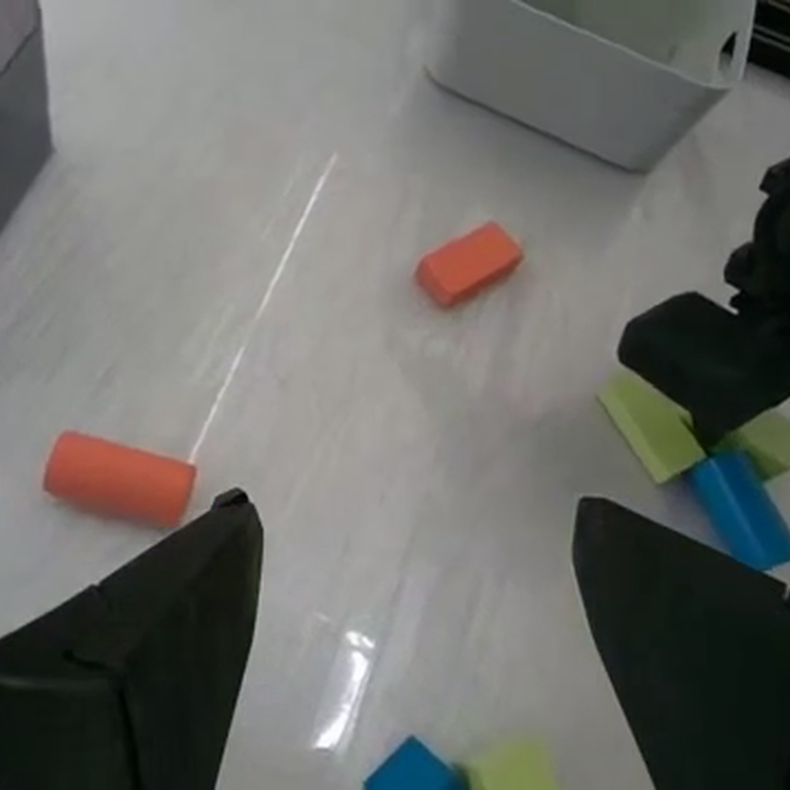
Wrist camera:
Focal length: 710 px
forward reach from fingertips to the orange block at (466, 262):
31.4 cm.
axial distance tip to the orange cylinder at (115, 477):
18.0 cm.
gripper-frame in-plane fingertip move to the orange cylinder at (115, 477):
11.5 cm left / 8.0 cm down.
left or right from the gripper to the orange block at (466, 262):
Right.
